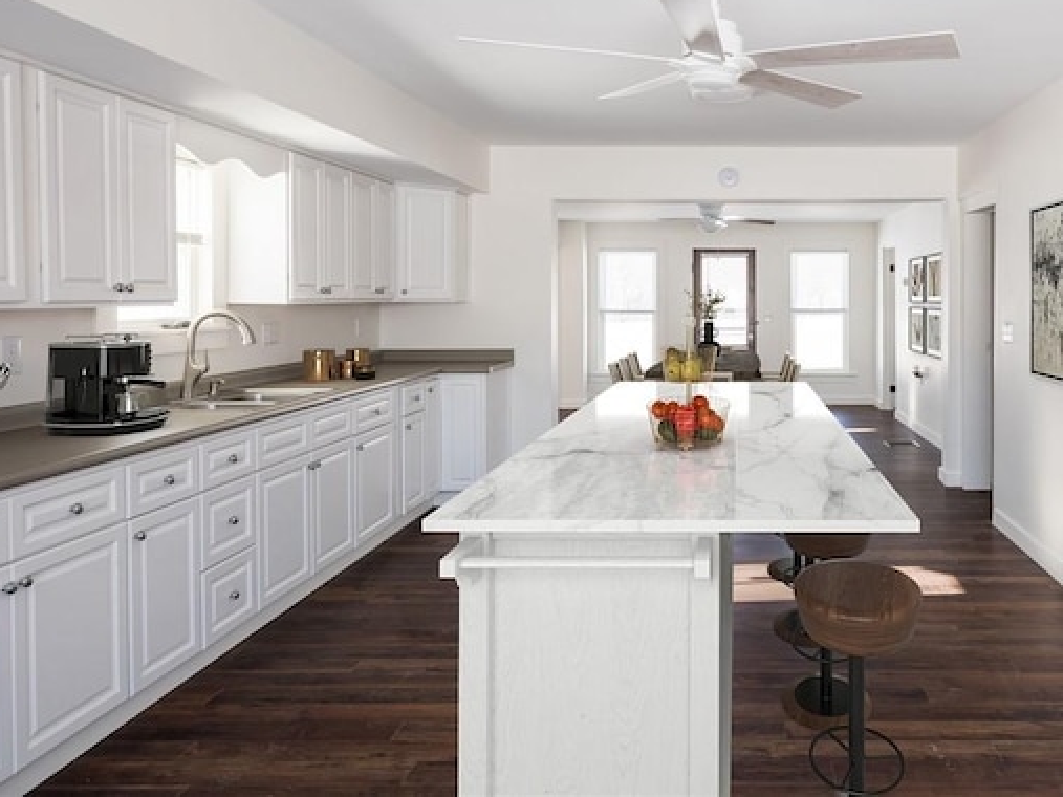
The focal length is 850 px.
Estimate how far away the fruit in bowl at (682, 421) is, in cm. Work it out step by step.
Edges: (649, 419), (726, 419)
Physical size ≈ 23.6 cm
Size in pixels = 726 - 649 = 77 px
Depth = focal length · physical size / size in pixels = 850 · 23.6 / 77 = 260.5 cm
